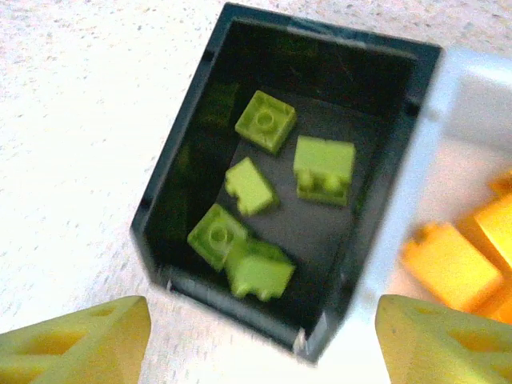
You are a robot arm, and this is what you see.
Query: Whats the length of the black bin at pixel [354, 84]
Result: 6.8 inches
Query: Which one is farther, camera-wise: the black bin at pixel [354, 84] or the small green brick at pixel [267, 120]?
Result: the small green brick
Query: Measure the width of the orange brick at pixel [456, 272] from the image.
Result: 1.3 inches
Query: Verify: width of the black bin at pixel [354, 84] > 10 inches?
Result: no
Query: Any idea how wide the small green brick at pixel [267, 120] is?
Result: 1.4 inches
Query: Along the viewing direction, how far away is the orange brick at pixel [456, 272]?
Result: 6.8 inches
